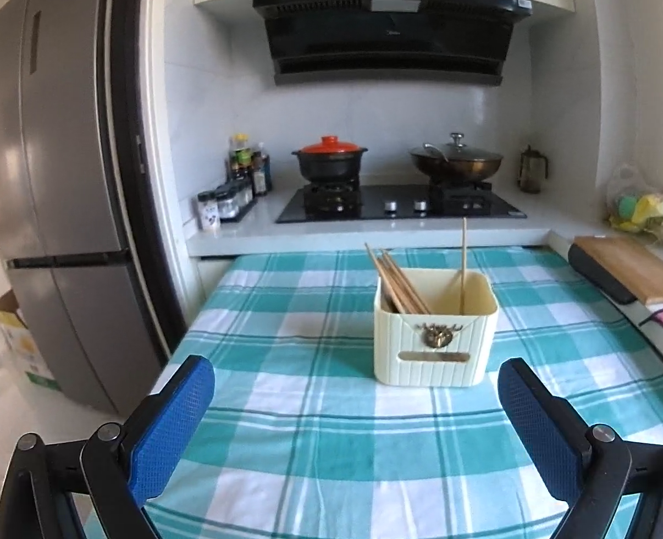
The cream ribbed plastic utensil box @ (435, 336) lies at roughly 40 centimeters from the camera.
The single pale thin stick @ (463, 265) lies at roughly 49 centimeters from the camera.
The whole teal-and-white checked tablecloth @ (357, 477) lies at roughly 33 centimeters from the camera.
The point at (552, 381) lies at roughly 41 centimeters from the camera.
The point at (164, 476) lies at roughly 7 centimeters from the camera.
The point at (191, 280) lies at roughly 92 centimeters from the camera.
